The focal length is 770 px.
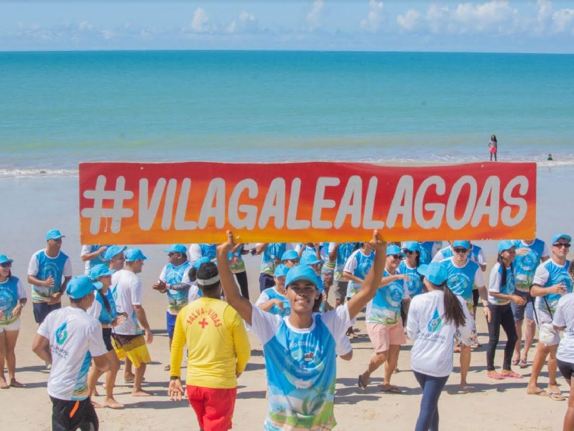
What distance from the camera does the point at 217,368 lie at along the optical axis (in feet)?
19.3

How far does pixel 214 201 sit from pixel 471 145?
37.0 metres

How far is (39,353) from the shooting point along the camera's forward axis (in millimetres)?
6288

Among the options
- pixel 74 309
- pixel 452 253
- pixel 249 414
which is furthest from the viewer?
pixel 452 253

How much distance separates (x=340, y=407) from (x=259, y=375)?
4.64 feet

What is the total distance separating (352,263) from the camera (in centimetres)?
960

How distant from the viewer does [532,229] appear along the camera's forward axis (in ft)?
16.0

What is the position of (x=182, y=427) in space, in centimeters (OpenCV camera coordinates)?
(-104, 211, 768)

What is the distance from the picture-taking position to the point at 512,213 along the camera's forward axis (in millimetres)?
4864

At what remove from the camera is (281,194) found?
15.5 feet

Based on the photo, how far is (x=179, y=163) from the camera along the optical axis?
15.2ft

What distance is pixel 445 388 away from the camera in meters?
8.80

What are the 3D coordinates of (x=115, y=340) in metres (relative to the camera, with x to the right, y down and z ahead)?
(-1.91, 1.39, 8.56)

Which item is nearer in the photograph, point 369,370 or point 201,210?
point 201,210

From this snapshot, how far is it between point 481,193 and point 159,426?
14.6 feet

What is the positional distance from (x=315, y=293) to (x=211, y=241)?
720 millimetres

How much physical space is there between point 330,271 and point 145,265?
13.7 ft

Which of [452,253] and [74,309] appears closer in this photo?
[74,309]

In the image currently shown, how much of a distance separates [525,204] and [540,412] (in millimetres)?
3933

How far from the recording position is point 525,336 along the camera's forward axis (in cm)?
956

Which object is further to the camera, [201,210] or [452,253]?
[452,253]

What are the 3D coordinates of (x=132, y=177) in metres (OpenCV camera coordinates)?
(-0.93, -0.23, 4.62)

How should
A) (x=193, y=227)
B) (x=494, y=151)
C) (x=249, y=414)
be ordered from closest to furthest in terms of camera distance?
(x=193, y=227)
(x=249, y=414)
(x=494, y=151)
